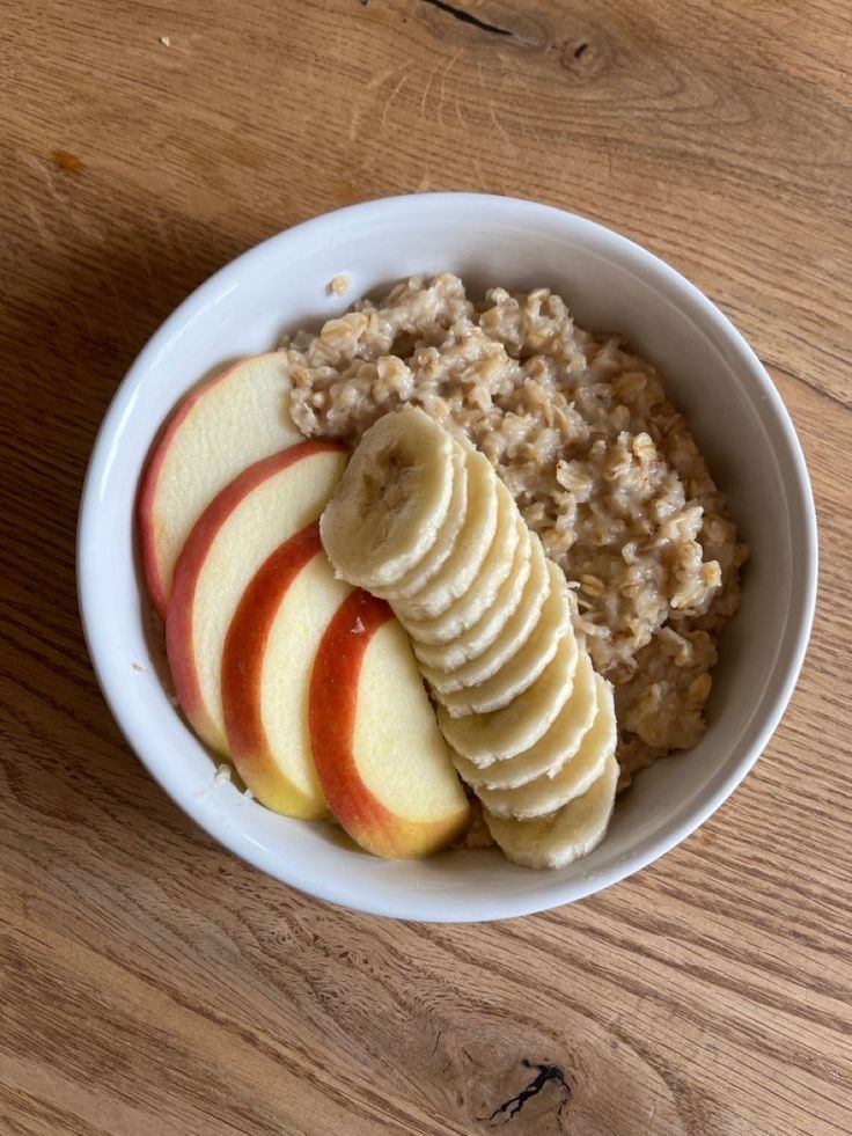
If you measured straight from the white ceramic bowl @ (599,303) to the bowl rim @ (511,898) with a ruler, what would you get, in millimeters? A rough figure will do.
around 139 mm
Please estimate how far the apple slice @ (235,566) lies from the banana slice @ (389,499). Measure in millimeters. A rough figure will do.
around 38 mm
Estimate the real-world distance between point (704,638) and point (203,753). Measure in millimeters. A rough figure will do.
around 118 mm
